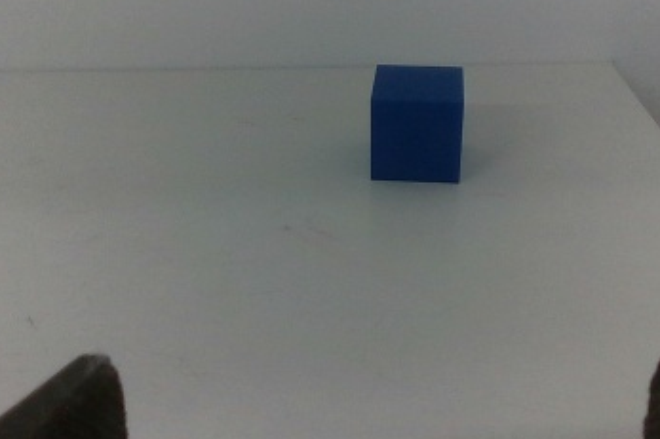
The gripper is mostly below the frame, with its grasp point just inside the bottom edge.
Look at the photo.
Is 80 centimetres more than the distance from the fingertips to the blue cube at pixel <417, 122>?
yes
